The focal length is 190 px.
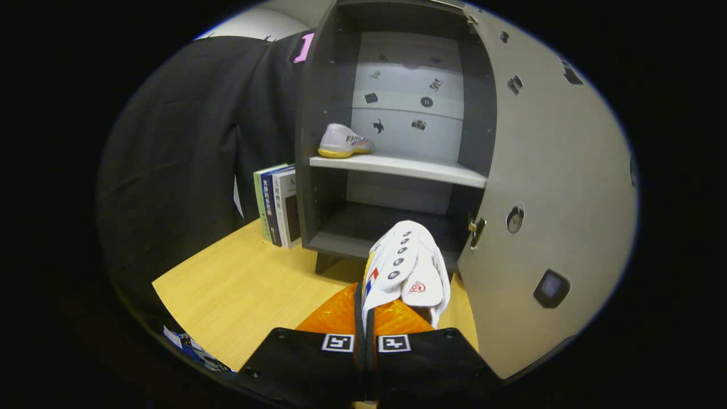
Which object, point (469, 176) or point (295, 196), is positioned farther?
point (295, 196)

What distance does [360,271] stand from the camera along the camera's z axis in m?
0.425

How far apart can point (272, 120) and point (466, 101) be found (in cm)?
74.1

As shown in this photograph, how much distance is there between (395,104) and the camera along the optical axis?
47.7 cm

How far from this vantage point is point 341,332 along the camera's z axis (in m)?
0.076

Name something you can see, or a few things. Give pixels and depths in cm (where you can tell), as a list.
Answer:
- light grey door (545, 187)
- dark grey shoe cabinet (318, 170): 36.3 cm
- yellow sole (335, 154): 32.9 cm
- light grey shelf (409, 168): 29.7 cm

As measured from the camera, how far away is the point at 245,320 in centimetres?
23.8

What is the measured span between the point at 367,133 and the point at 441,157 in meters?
0.242

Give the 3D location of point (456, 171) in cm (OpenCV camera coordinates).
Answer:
(17.1, -8.9, 32.3)

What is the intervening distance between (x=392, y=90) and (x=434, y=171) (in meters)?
0.394

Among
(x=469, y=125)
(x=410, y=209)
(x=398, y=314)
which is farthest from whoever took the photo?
(x=410, y=209)

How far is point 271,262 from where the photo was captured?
1.368 ft

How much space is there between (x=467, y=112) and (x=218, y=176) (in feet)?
3.347

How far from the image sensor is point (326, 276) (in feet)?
1.302

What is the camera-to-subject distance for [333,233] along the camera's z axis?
0.407m

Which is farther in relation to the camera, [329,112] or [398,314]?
[329,112]

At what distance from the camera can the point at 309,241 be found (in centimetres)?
36.4

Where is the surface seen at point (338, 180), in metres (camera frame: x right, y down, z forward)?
(-0.079, -0.097, 0.487)
